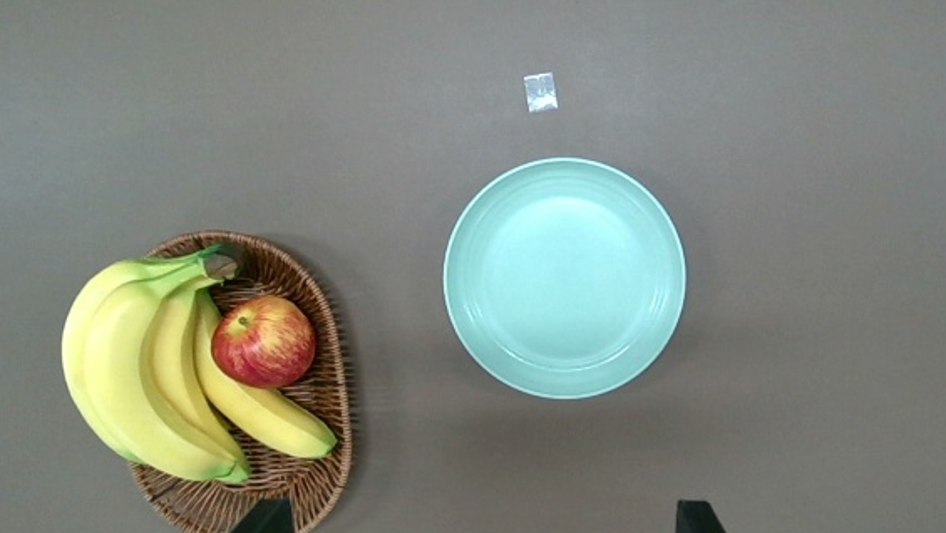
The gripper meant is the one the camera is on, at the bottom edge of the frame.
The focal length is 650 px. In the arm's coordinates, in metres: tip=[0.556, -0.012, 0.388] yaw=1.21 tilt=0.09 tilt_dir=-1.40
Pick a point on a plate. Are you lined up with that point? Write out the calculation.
Plate: pixel (565, 265)
Going straight down, the gripper lands at: (549, 281)
Offset right in the image ≈ 0.013 m
Offset up in the image ≈ 0.013 m
Image right, in the arm's axes = (cos(yaw), sin(yaw)) = (cos(1.21), sin(1.21)) = (0.353, 0.936)
Image up, in the arm's axes = (-sin(yaw), cos(yaw)) = (-0.936, 0.353)
Move = offset right · image right + offset up · image up = 0.013 · (0.353, 0.936) + 0.013 · (-0.936, 0.353) = (-0.008, 0.017) m
Target = tip + move = (0.556, -0.012) + (-0.008, 0.017) = (0.548, 0.005) m
Distance to move = √((-0.008)² + 0.017²) = 0.019 m
Lined up (within 0.02 m)? 0.019 < 0.02, so yes
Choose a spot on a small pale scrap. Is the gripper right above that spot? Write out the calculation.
Small pale scrap: pixel (539, 84)
Going straight down, the gripper lands at: (549, 281)
Offset right in the image ≈ -0.005 m
Offset up in the image ≈ 0.164 m
Image right, in the arm's axes = (cos(yaw), sin(yaw)) = (cos(1.21), sin(1.21)) = (0.353, 0.936)
Image up, in the arm's axes = (-sin(yaw), cos(yaw)) = (-0.936, 0.353)
Move = offset right · image right + offset up · image up = -0.005 · (0.353, 0.936) + 0.164 · (-0.936, 0.353) = (-0.155, 0.053) m
Target = tip + move = (0.556, -0.012) + (-0.155, 0.053) = (0.401, 0.041) m
Distance to move = √((-0.155)² + 0.053²) = 0.164 m
Lined up (within 0.02 m)? 0.164 ≥ 0.02, so no
